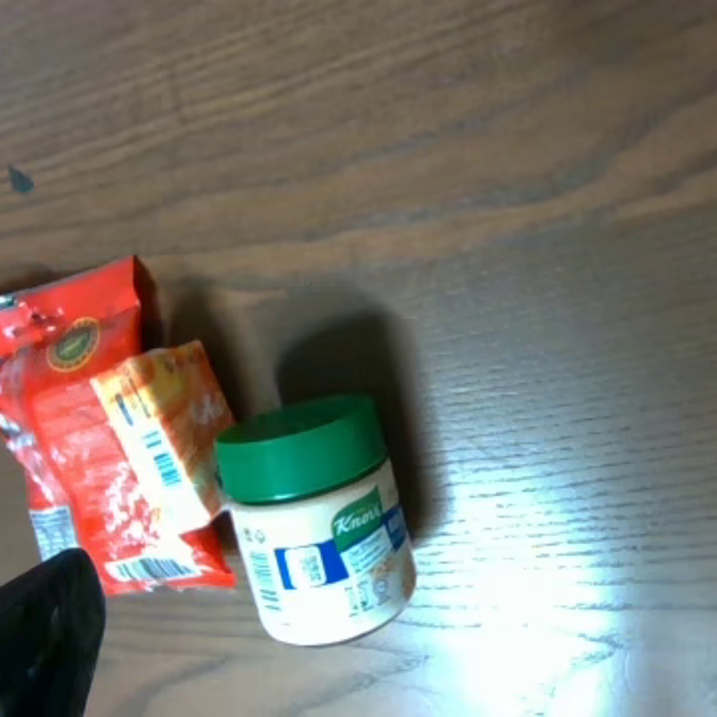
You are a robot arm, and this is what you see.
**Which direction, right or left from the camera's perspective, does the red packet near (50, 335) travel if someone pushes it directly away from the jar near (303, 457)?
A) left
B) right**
A) left

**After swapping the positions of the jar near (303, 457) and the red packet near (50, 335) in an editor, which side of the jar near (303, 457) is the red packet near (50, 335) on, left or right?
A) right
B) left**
A) right

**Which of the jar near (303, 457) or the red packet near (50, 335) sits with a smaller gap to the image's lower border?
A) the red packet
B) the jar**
B) the jar

